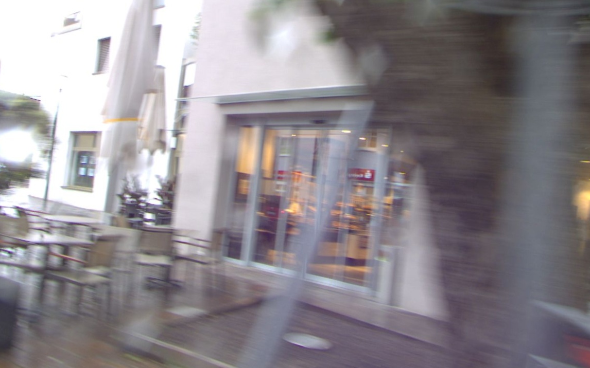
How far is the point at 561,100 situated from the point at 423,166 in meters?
0.67

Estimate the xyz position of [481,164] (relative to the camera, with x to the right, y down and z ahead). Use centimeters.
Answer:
(88, -9, 248)

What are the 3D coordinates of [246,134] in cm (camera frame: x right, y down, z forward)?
(-101, -99, 1044)

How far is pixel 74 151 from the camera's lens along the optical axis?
67.9ft

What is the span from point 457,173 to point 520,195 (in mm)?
345

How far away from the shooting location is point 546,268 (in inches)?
78.7

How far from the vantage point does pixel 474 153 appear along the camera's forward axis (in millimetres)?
2492

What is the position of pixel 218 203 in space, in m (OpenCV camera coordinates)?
(-1.49, 0.36, 9.77)

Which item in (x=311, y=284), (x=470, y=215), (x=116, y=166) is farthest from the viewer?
(x=311, y=284)

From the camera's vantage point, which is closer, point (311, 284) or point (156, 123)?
point (311, 284)

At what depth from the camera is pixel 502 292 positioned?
2.87m

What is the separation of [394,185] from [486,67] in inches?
214

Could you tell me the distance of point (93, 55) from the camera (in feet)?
65.7

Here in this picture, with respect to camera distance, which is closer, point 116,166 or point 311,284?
point 116,166

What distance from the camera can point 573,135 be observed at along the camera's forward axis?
2529 millimetres

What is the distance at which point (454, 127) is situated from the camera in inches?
95.9

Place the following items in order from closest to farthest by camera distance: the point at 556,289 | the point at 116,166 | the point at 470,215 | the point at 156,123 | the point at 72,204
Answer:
the point at 556,289 < the point at 470,215 < the point at 116,166 < the point at 156,123 < the point at 72,204

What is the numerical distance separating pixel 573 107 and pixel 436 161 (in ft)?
2.30

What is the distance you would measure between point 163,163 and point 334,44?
14797 millimetres

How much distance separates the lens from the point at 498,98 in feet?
8.17

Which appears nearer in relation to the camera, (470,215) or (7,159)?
(470,215)

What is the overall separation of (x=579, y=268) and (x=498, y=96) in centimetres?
133

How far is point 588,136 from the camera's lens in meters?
2.58
